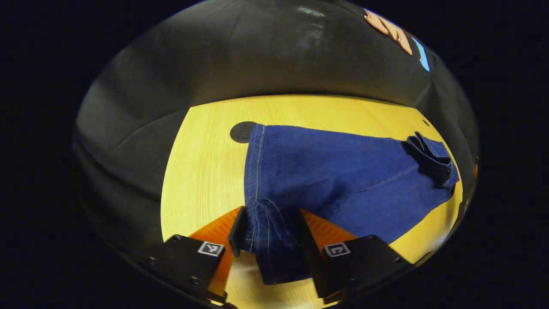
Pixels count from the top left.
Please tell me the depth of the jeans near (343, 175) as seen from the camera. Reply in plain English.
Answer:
Relative to the camera, the jeans near (343, 175) sit at a depth of 161 mm.
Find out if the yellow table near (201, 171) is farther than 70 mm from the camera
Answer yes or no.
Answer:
yes
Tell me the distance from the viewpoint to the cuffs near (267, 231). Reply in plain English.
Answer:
The distance from the camera to the cuffs near (267, 231) comes out to 119 mm.
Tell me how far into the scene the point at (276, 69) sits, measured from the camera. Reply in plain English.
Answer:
The depth of the point at (276, 69) is 224 mm.
